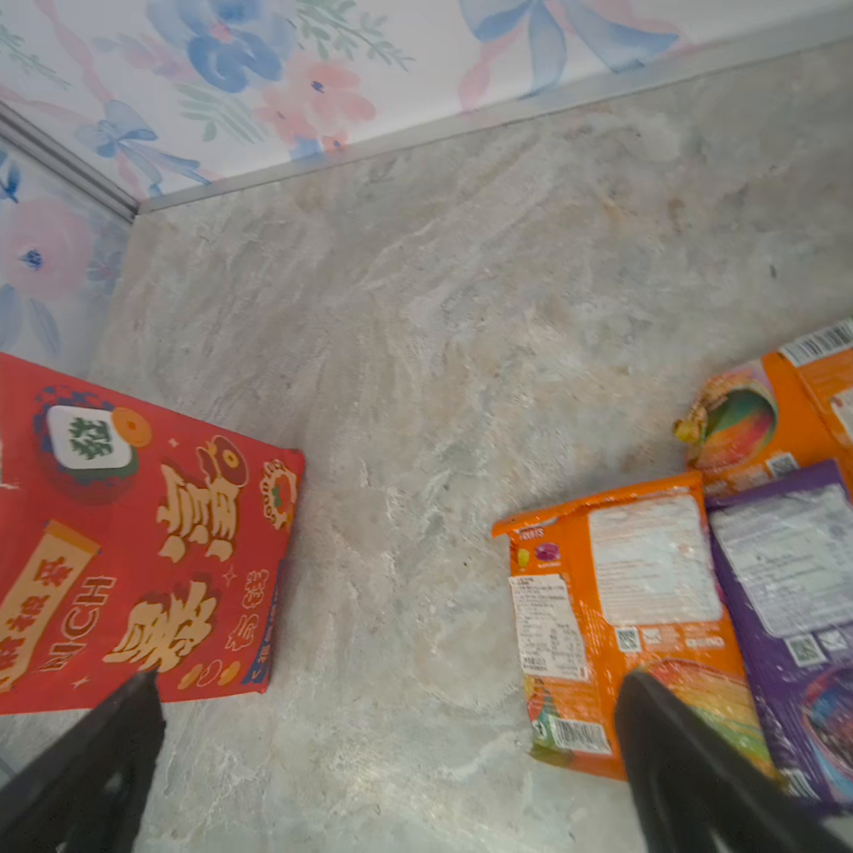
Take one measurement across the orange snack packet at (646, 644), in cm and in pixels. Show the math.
Real size ≈ 12.5 cm
Opposite edges: (525, 675), (731, 624)
Size in pixels = √((731 - 525)² + (675 - 624)²) = 212 px
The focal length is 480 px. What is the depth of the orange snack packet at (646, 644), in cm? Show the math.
Distance = focal length × real size / size in pixels = 480 × 12.5 / 212 = 28.3 cm
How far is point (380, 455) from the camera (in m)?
0.427
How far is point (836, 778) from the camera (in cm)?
21.8
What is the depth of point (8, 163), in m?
0.669
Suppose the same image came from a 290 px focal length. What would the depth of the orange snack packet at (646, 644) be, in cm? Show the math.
Distance = focal length × real size / size in pixels = 290 × 12.5 / 212 = 17.1 cm
